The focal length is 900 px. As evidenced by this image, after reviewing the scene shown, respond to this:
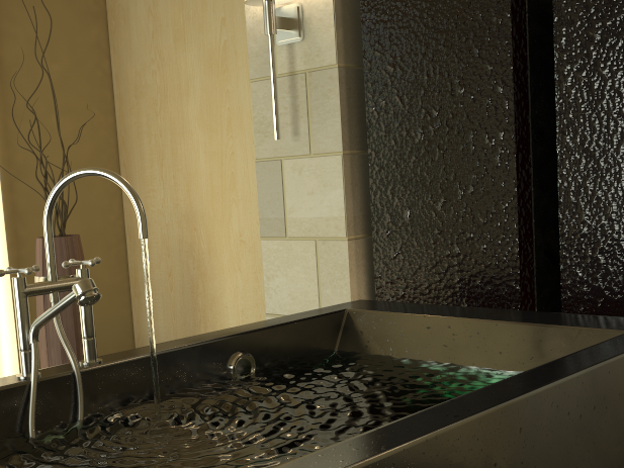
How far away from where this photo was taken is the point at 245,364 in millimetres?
2402

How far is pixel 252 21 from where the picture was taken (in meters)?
3.50

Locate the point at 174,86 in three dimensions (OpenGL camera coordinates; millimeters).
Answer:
(-667, 713, -4376)

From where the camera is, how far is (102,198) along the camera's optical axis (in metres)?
4.68

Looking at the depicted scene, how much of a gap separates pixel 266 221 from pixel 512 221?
1088mm

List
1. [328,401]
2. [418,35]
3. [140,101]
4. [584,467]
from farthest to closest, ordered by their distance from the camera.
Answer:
[140,101] → [418,35] → [328,401] → [584,467]

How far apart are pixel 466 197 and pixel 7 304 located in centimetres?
240

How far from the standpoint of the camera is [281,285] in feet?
11.5

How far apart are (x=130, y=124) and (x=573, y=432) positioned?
3.39m

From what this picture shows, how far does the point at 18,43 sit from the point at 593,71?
112 inches

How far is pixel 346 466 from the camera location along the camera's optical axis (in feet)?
4.10

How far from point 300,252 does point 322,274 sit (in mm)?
133

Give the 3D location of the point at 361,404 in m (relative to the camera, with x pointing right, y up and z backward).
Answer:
(0.11, -0.39, -2.02)

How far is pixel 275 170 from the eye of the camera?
3487 millimetres

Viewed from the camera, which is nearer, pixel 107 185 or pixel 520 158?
pixel 520 158

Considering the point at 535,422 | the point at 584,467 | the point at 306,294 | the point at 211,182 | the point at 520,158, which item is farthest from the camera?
the point at 211,182

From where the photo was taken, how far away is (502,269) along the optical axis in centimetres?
285

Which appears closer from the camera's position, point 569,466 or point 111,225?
point 569,466

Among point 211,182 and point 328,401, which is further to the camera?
point 211,182

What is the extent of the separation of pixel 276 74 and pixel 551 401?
196 centimetres

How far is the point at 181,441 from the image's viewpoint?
181 centimetres

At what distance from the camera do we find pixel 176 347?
2247mm

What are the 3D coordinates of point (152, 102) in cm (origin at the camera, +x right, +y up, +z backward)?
(-80, 66, -451)
